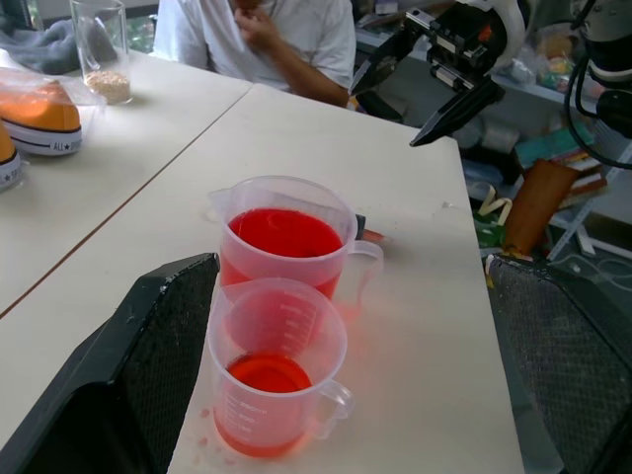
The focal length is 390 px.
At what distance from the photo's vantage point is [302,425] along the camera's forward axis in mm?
233

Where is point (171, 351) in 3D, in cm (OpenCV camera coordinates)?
(-2.7, 2.1, 7.1)

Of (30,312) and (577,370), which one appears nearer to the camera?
(577,370)

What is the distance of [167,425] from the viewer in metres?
0.069

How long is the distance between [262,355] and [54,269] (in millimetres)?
190

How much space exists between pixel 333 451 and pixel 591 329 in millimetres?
224

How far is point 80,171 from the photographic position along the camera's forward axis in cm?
41.6

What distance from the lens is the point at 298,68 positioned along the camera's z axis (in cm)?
94.2

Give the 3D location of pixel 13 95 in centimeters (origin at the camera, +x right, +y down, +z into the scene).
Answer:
(-30.0, -14.2, 37.6)

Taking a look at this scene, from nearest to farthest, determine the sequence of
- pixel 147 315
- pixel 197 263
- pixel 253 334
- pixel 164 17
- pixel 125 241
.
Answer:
pixel 147 315
pixel 197 263
pixel 253 334
pixel 125 241
pixel 164 17

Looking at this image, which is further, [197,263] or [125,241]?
[125,241]

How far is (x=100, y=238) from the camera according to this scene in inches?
13.76

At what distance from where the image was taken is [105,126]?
498 mm

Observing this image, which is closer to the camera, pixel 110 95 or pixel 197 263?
pixel 197 263

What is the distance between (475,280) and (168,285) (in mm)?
395

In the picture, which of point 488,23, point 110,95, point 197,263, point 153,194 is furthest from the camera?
point 110,95

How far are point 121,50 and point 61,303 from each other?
1.306 feet

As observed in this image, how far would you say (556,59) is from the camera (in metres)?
1.407

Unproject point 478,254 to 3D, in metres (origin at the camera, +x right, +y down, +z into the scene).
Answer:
(0.188, 0.018, 0.453)

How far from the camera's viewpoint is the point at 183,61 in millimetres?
971

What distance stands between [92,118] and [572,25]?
48.7 cm

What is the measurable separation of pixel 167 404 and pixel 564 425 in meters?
0.072

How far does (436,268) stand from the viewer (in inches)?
16.30
